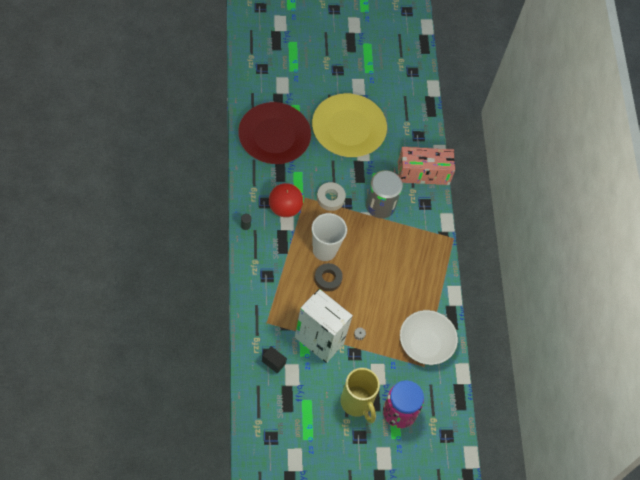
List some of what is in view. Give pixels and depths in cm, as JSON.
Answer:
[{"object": "bowl", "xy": [428, 337], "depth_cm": 269.3}]

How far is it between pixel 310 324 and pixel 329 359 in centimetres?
13.7

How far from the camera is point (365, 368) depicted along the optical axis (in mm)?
2530

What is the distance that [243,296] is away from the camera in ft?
8.858

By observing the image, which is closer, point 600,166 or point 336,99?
point 600,166

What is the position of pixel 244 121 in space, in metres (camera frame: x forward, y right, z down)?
(2.897, -0.186, -0.291)

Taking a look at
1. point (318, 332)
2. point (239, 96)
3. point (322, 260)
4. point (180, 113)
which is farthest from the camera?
point (180, 113)

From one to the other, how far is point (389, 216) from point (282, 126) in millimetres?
354

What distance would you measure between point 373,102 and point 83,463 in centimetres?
120.8

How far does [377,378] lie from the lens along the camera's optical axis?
2522mm

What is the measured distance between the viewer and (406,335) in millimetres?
2677

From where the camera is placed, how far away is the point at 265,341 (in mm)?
2655

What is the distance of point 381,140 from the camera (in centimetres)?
291.0

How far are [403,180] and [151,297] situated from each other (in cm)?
87.6

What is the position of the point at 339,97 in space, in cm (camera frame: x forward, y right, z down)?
(295.7, 4.9, -35.8)

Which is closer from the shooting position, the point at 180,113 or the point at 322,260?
the point at 322,260

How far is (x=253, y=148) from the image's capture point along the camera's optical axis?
9.412 ft

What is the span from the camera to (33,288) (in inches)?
130.16
